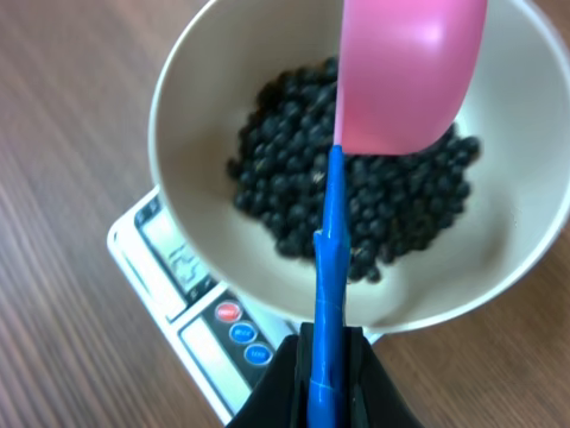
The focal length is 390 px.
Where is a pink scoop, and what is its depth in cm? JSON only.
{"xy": [410, 39], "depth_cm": 10.5}
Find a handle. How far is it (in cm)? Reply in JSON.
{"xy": [330, 238], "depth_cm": 9.3}
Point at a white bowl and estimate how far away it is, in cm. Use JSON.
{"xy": [249, 39], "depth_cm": 18.7}
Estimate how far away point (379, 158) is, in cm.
19.1
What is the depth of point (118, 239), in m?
0.232
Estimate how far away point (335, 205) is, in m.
0.099
